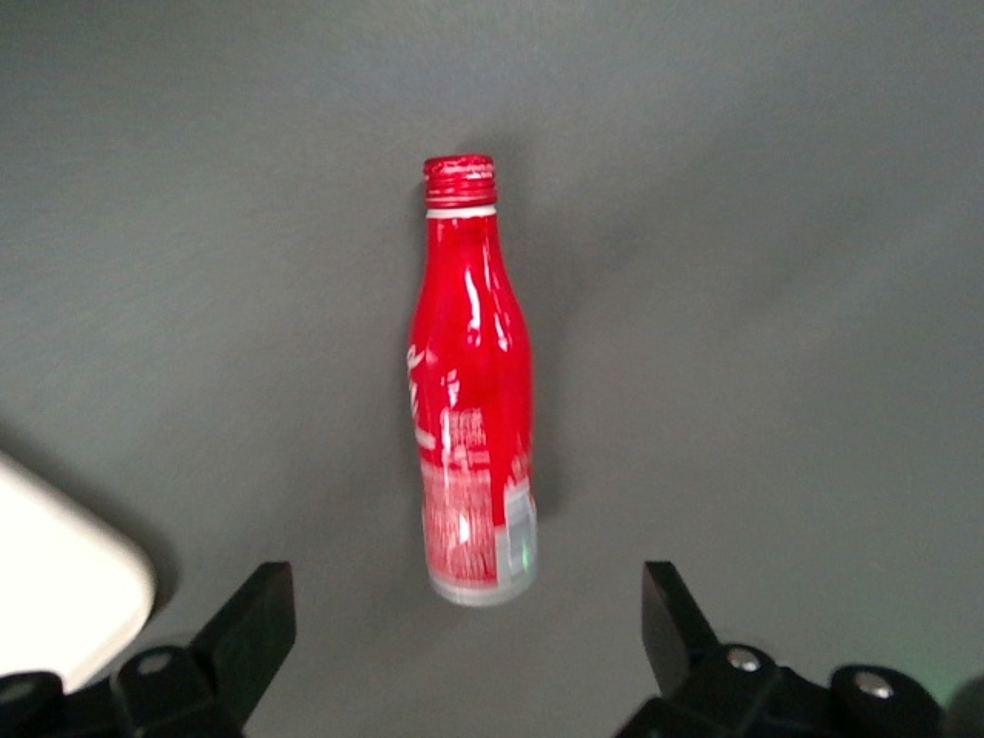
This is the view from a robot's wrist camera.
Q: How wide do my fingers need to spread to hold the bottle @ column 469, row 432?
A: 49 millimeters wide.
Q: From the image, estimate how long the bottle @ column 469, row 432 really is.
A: around 178 millimeters
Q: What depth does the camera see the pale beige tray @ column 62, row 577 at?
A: About 261 millimeters from the camera.
